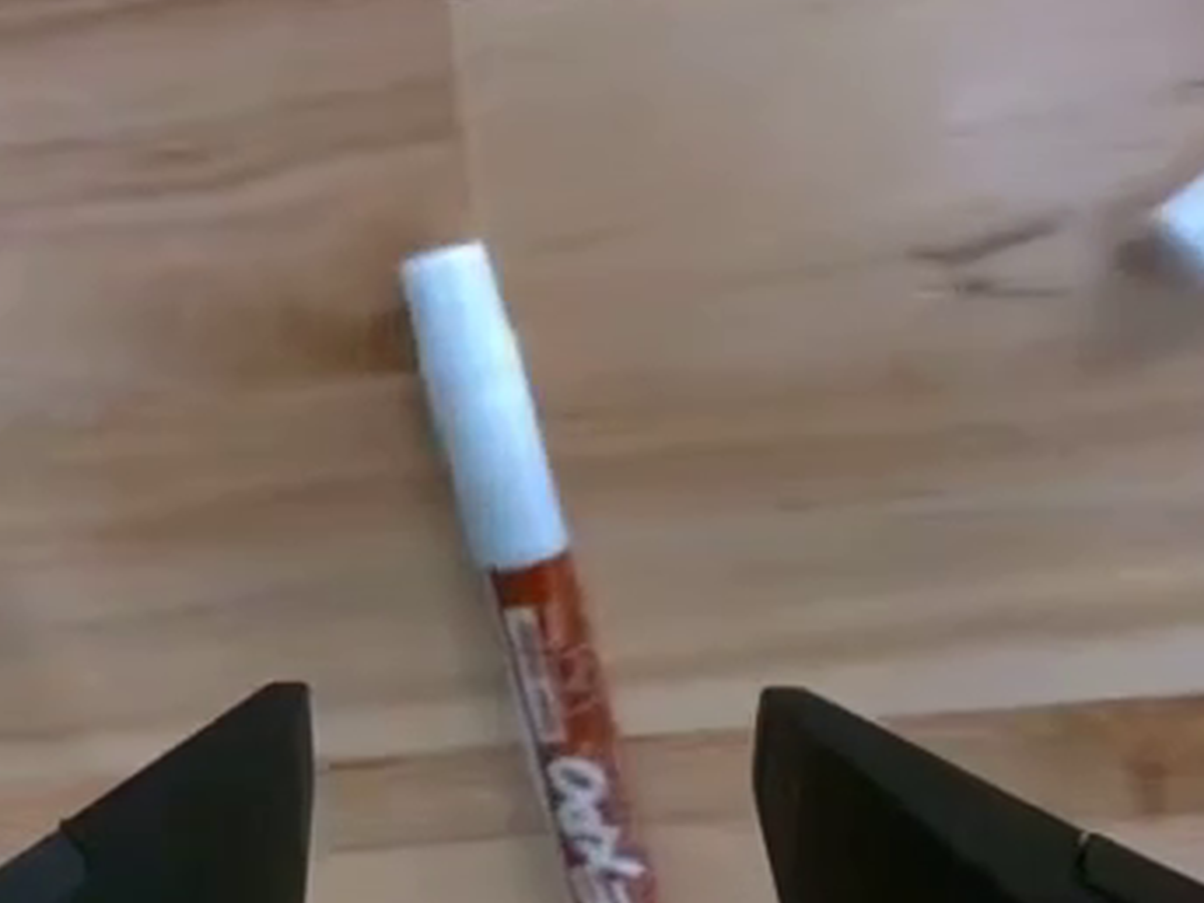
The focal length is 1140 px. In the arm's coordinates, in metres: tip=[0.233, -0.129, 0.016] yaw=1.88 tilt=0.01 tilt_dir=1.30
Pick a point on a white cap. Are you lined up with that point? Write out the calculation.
White cap: at (488, 418)
Spot straight below the gripper: (542, 688)
Error right in the image: about -0.006 m
Error up in the image: about 0.028 m
Image right, in the arm's axes = (cos(yaw), sin(yaw)) = (cos(1.88), sin(1.88)) = (-0.304, 0.953)
Image up, in the arm's axes = (-sin(yaw), cos(yaw)) = (-0.953, -0.304)
Move = error right * image right + error up * image up = -0.006 * (-0.304, 0.953) + 0.028 * (-0.953, -0.304) = (-0.025, -0.014) m
New position = tip + move = (0.233, -0.129) + (-0.025, -0.014) = (0.208, -0.143) m
Length of the move = sqrt((-0.025)^2 + (-0.014)^2) = 0.029 m
Lined up (within 0.02 m)? 0.029 >= 0.02, so no
